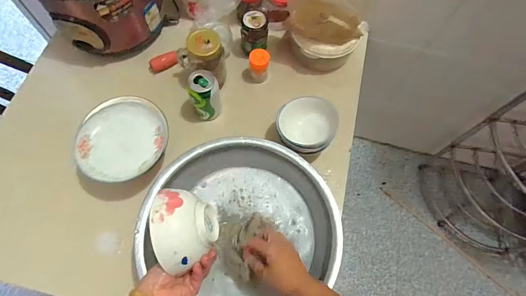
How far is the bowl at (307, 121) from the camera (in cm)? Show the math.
Opposite edges: (275, 125), (338, 125)
Actual size ≈ 13.2 cm
Size in pixels = 338 − 275 = 63 px
Focal length ≈ 320 px
Depth = focal length × actual size / size in pixels = 320 × 13.2 / 63 = 67.0 cm
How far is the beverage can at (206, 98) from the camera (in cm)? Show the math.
Opposite edges: (199, 69), (210, 120)
Actual size ≈ 11.6 cm
Size in pixels = √((210 − 199)² + (120 − 69)²) = 52 px
Depth = focal length × actual size / size in pixels = 320 × 11.6 / 52 = 71.4 cm
